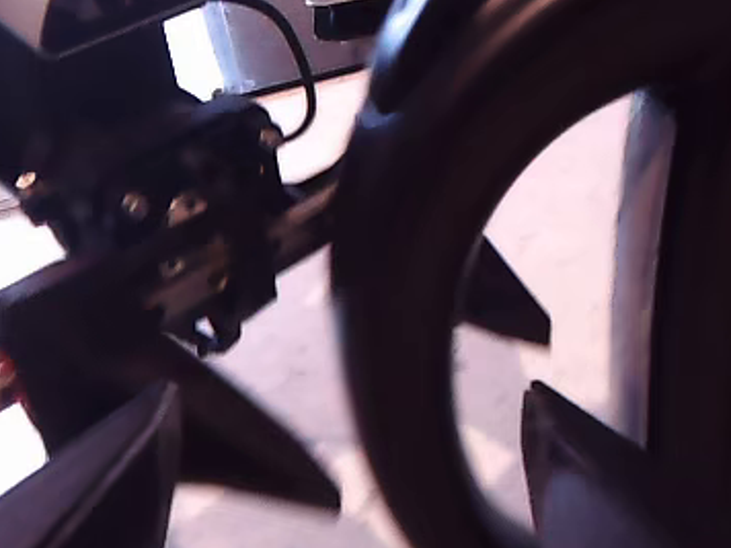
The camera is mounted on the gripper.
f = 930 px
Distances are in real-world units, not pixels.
If I drew a straight line from the spot at pixel x=255, y=479 to the spot at pixel x=118, y=499, how long would it be? Reply in plain English.
=> About 12.0 centimetres.
If I drew a straight line from the spot at pixel x=321, y=259 to the spot at pixel x=296, y=485, how long would it be? Reply in plain English.
=> About 30.8 centimetres.
If I drew a straight line from the spot at pixel x=522, y=335 to the spot at pixel x=405, y=247, how long would it be? Reply in plain English.
=> About 9.0 centimetres.
How far does the spot at pixel x=575, y=372 lie from the point of view of this shot? Reply in plain English.
=> It's 40.8 centimetres away.
